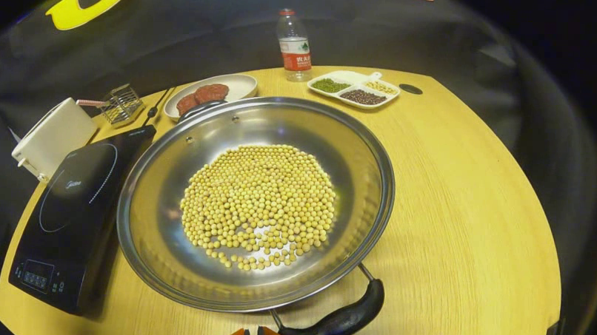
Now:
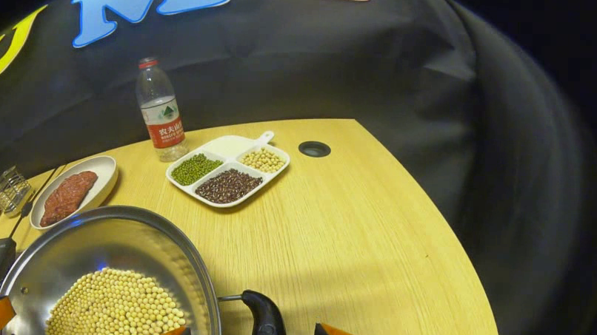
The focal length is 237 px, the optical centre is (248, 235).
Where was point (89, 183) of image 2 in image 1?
[224, 91]
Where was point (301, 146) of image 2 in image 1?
[401, 86]
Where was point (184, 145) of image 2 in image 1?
[307, 73]
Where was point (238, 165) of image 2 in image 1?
[364, 87]
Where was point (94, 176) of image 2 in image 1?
[226, 87]
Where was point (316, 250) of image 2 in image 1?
[431, 140]
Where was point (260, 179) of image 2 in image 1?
[384, 97]
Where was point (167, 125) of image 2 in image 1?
[303, 55]
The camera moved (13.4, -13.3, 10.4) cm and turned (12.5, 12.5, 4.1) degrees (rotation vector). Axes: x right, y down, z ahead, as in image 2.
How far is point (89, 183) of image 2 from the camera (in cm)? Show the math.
Same point in image 1: (224, 91)
Lens distortion: too large to triangulate
Estimated depth ~ 36.7 cm
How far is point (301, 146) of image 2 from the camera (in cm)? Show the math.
Same point in image 1: (401, 86)
Lens distortion: too large to triangulate
Estimated depth ~ 37.5 cm
